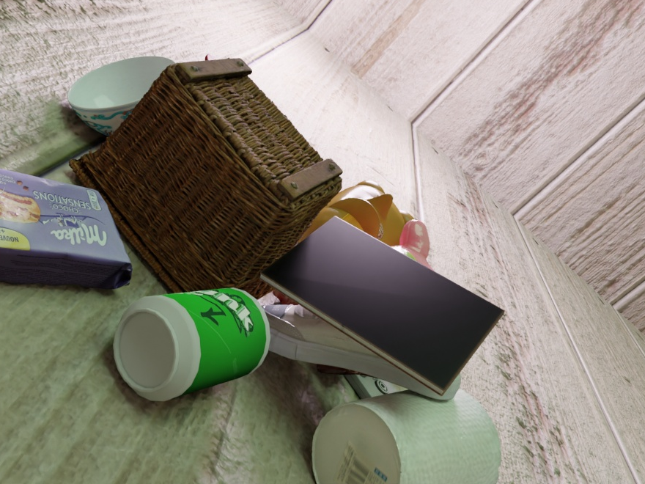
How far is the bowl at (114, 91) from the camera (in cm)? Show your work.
Opposite edges: (157, 56), (94, 130)
Physical span ≈ 12.6 cm
Span in pixels = √((157 - 94)² + (130 - 56)²) = 97 px
Focal length ≈ 670 px
Distance from the camera = focal length × physical span / span in pixels = 670 × 12.6 / 97 = 87.0 cm
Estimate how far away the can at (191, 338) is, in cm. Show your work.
Opposite edges: (114, 361), (265, 314)
Physical span ≈ 14.3 cm
Span in pixels = √((265 - 114)² + (361 - 314)²) = 158 px
Distance from the camera = focal length × physical span / span in pixels = 670 × 14.3 / 158 = 60.6 cm
